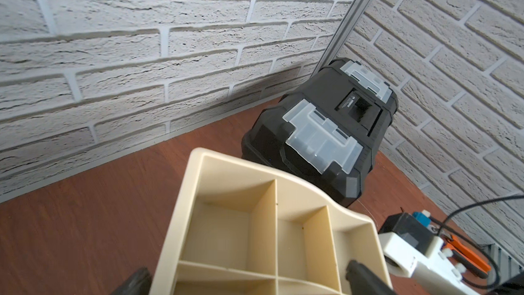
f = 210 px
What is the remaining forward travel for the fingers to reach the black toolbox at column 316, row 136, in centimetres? Around 24.6 cm to go.
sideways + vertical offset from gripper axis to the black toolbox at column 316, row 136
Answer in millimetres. The gripper should go 102 mm right and 40 mm down.
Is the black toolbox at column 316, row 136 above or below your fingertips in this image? In the image, the black toolbox at column 316, row 136 is above the fingertips.
